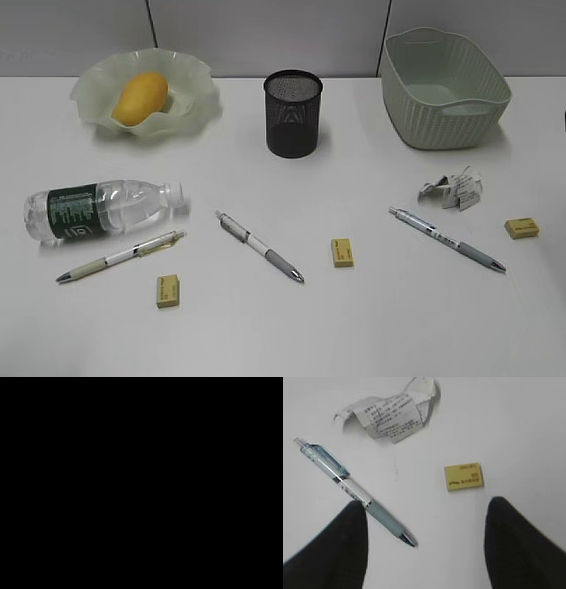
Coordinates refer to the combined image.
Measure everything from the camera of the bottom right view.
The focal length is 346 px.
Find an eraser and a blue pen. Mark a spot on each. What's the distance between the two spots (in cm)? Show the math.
Eraser: at (464, 476), depth ≈ 30.8 cm
Blue pen: at (355, 494), depth ≈ 31.0 cm
Offset in the image plane ≈ 9.8 cm
Depth offset = 31.0 - 30.8 = 0.2 cm
Total distance = √(offset in the image plane² + depth offset²) = √(9.8² + 0.2²) = 9.8 cm
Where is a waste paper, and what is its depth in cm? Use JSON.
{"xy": [388, 413], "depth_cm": 29.6}
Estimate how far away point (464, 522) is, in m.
0.311
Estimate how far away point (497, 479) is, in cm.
31.7
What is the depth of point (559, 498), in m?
0.312
